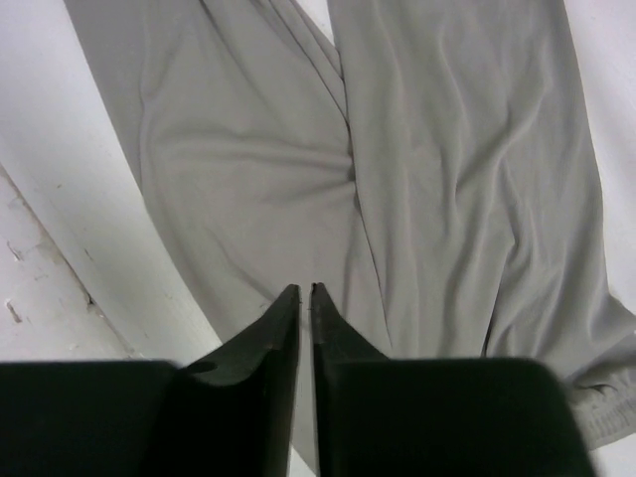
Measured from the camera, the point at [610, 88] is 0.324 m away.
The depth of the point at [180, 110] is 0.307 m.
The distance from the point at [490, 138] to the point at [180, 110] is 0.250 m.
A string stretched from the point at [193, 313] to the point at [141, 100] would measure 0.172 m.
The distance between the lens and the point at [490, 138] is 0.320 m.
The camera is separated from the point at [420, 250] by 0.324 m.
The point at [38, 176] appears at a camera distance of 0.303 m.
